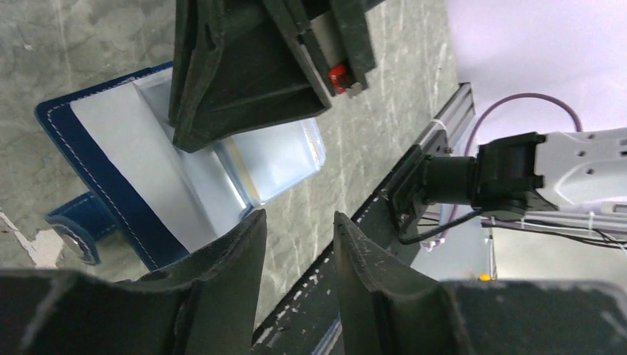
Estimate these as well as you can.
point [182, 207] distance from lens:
0.17 meters
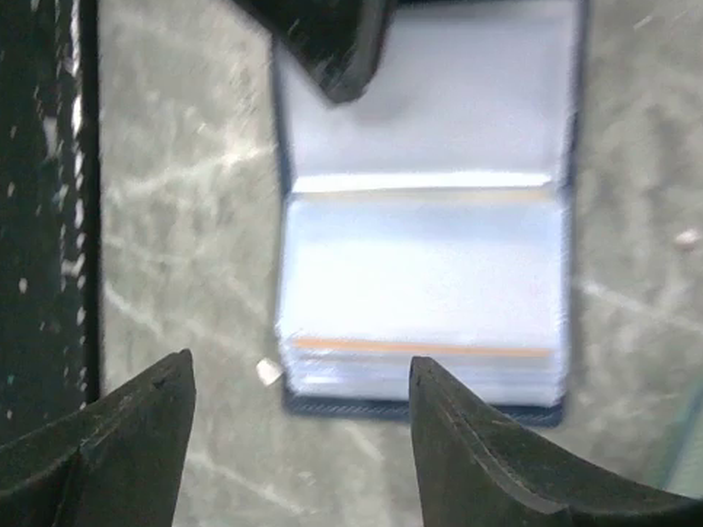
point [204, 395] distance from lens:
0.26 meters
